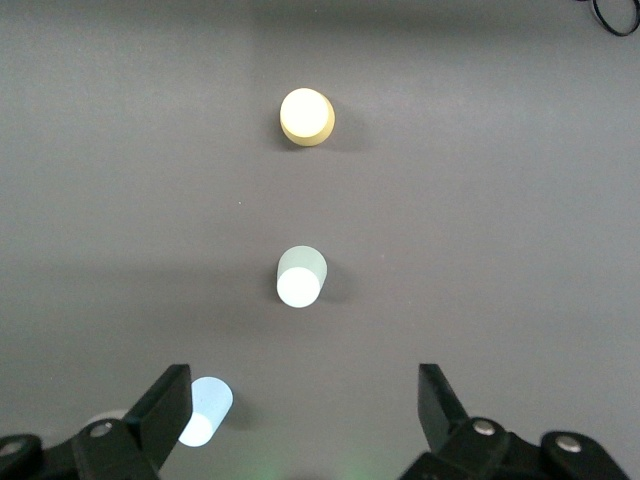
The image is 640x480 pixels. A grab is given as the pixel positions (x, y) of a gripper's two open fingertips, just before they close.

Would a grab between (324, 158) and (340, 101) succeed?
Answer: No

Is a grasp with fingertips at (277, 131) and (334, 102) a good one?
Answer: Yes

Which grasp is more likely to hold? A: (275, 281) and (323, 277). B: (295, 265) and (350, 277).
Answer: A

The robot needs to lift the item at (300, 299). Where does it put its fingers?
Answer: [[272, 273], [327, 283]]

